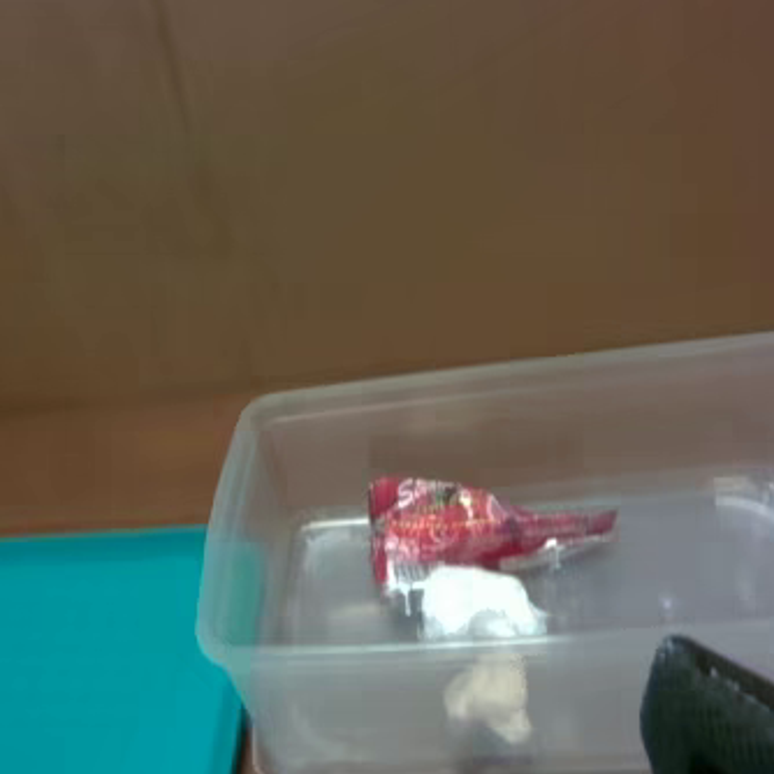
gripper-frame in-plane end effector move to the big teal serving tray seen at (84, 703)	Left by 11.0 centimeters / down by 25.4 centimeters
the big teal serving tray approach-axis distance ahead of gripper	23.5 centimeters
the red wrapper forward offset from the jaw tips along the approach axis	28.5 centimeters
gripper lateral delta to the red wrapper	Right by 8.7 centimeters
